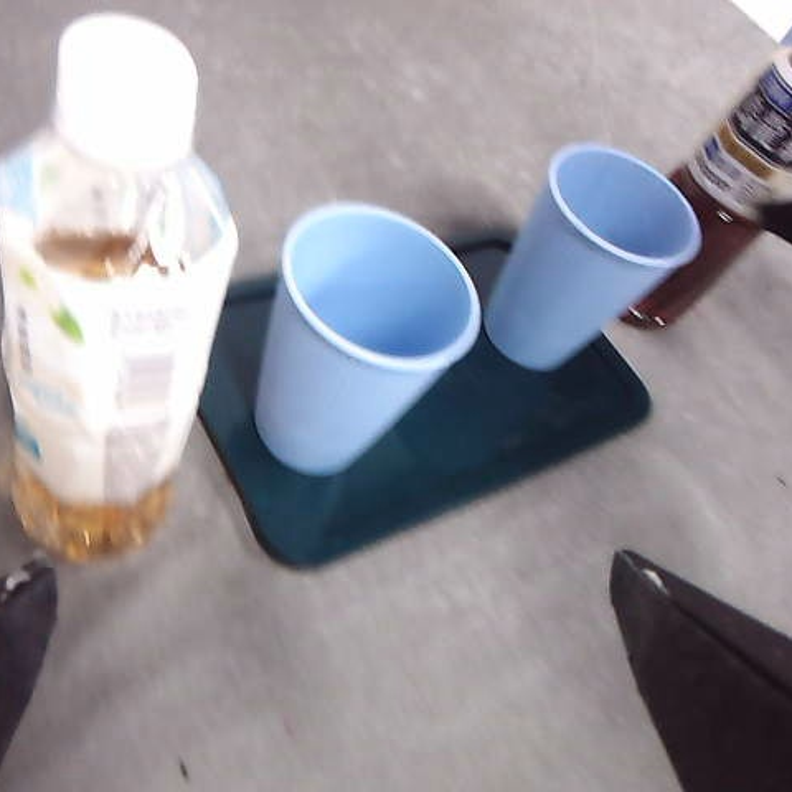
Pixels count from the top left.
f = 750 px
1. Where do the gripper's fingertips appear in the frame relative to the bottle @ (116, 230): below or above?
below
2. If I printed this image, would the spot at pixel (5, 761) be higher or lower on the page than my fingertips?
lower
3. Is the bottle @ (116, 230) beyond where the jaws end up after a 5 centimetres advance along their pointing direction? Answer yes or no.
yes
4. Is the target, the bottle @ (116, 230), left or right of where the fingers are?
left
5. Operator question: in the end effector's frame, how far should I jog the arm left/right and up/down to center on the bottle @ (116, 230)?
left 5.6 centimetres, then up 4.4 centimetres
